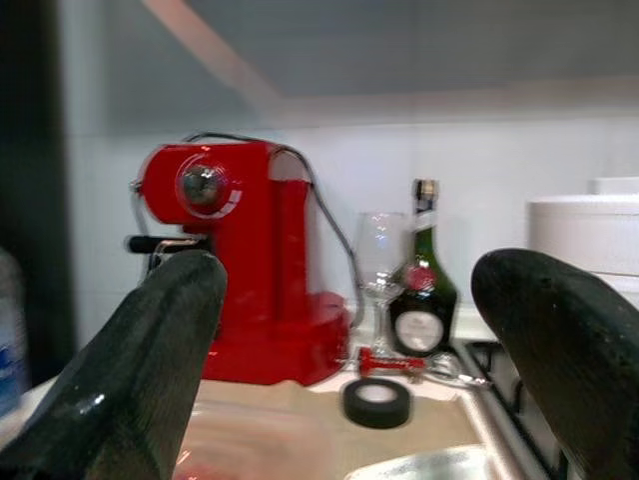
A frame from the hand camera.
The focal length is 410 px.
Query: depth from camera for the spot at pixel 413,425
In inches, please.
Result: 14.8 inches.
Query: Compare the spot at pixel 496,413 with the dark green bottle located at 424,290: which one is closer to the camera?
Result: The spot at pixel 496,413.
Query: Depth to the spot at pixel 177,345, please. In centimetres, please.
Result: 6.9 centimetres.
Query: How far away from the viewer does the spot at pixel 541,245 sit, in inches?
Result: 17.6 inches.
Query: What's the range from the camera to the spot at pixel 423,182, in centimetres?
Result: 54.0 centimetres.
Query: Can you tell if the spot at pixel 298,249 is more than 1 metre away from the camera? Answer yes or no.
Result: No.
